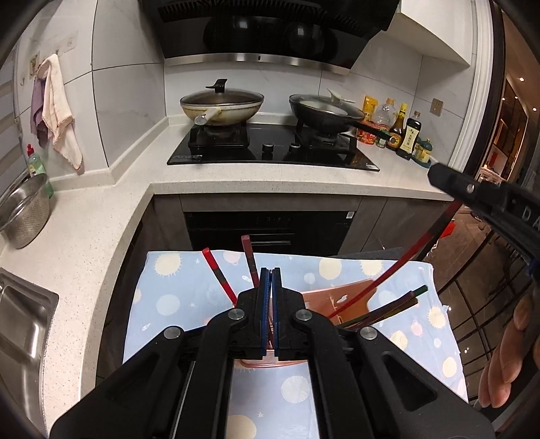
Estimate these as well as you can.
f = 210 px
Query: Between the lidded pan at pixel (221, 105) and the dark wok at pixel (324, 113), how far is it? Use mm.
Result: About 354 millimetres apart.
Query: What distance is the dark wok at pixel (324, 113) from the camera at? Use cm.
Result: The depth is 64.9 centimetres.
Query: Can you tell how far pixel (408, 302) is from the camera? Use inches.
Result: The depth is 6.2 inches.
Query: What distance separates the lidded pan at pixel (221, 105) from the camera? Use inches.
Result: I'd say 22.9 inches.
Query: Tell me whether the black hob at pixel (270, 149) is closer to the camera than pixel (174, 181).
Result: No.
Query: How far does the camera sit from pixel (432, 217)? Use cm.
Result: I'd estimate 79.6 centimetres.
